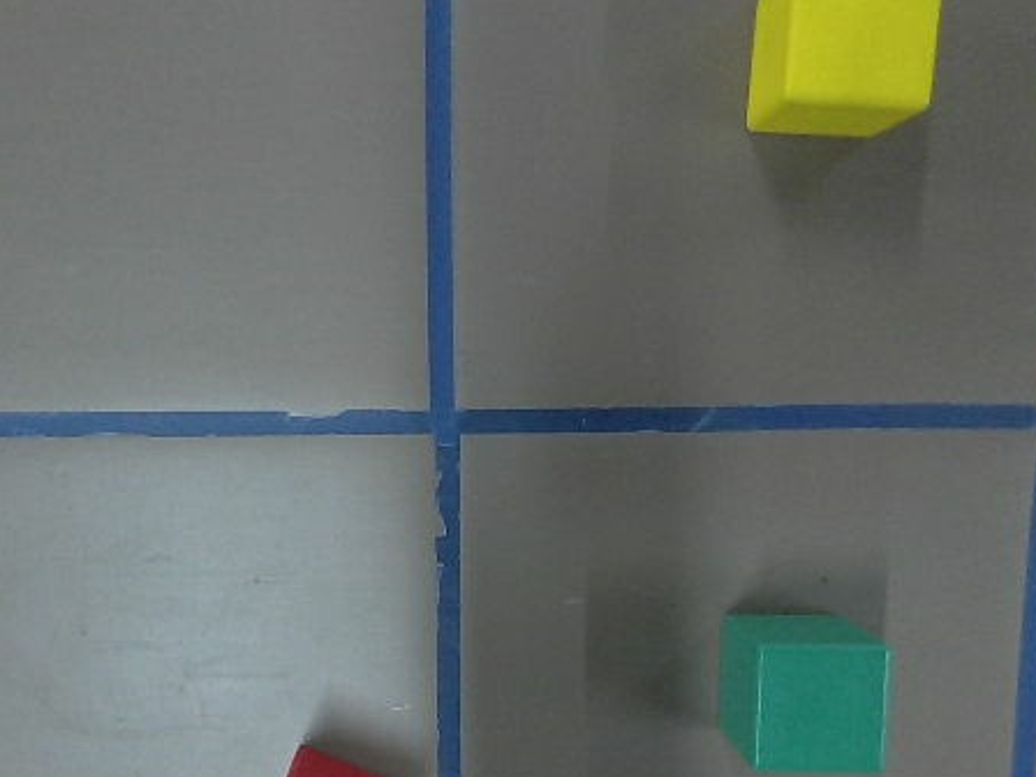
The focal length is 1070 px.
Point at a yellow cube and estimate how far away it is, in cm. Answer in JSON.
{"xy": [845, 42], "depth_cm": 36.0}
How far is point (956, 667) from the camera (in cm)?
44.1
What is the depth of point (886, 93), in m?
0.362
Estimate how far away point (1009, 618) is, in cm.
43.7
